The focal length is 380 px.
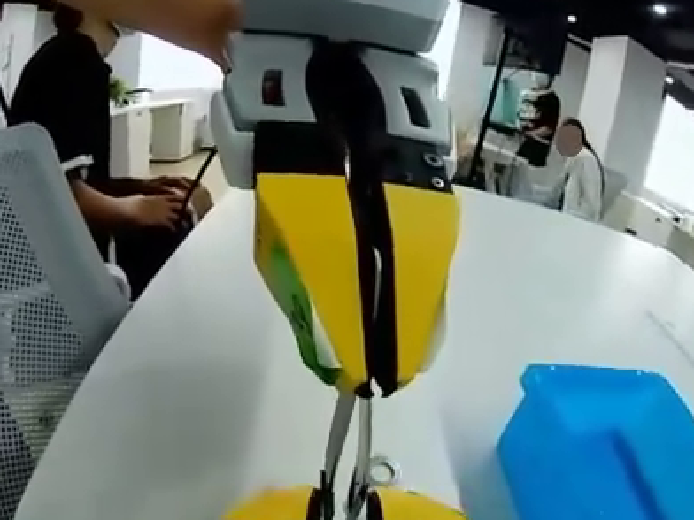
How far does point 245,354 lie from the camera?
22.1cm

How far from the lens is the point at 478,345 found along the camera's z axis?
0.265 metres

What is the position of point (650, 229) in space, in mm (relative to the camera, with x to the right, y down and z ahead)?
(2554, -392, 2405)

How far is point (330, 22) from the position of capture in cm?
12.3

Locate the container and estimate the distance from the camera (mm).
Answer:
(629, 499), 137 mm

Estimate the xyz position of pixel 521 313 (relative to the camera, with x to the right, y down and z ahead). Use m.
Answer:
(0.163, 0.046, 0.321)

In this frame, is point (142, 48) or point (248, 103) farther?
point (142, 48)

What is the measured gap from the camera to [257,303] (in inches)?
10.81

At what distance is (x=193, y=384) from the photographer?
0.191 m

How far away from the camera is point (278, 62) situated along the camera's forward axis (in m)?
0.116

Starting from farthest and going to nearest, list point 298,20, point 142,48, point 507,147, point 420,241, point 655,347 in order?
point 142,48, point 507,147, point 655,347, point 298,20, point 420,241

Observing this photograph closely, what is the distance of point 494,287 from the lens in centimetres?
36.1

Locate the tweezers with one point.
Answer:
[339,427]

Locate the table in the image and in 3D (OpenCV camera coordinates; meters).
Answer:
(160, 473), at (-0.087, 0.094, 0.136)

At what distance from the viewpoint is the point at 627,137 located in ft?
10.028

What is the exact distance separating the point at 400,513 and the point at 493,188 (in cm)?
248.0

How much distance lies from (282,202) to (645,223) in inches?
142.09

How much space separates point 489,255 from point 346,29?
0.371 m

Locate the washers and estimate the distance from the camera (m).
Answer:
[385,469], 0.158 m

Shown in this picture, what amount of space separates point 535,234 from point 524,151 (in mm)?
1930

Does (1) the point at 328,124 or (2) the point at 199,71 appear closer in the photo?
(1) the point at 328,124
